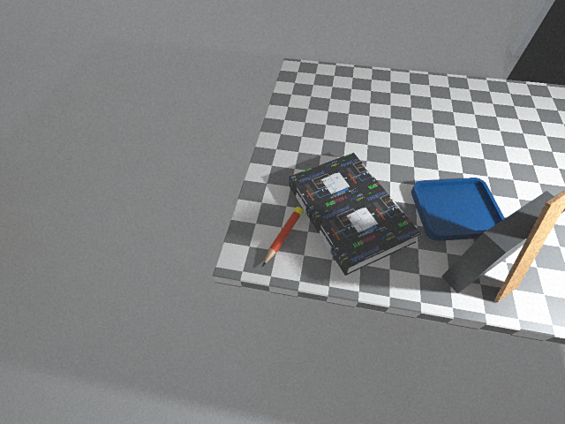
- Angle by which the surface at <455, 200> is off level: 0°
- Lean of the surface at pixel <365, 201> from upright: 90°
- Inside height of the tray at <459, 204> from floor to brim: 0.01m
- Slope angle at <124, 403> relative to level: 0°
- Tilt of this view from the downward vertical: 34°
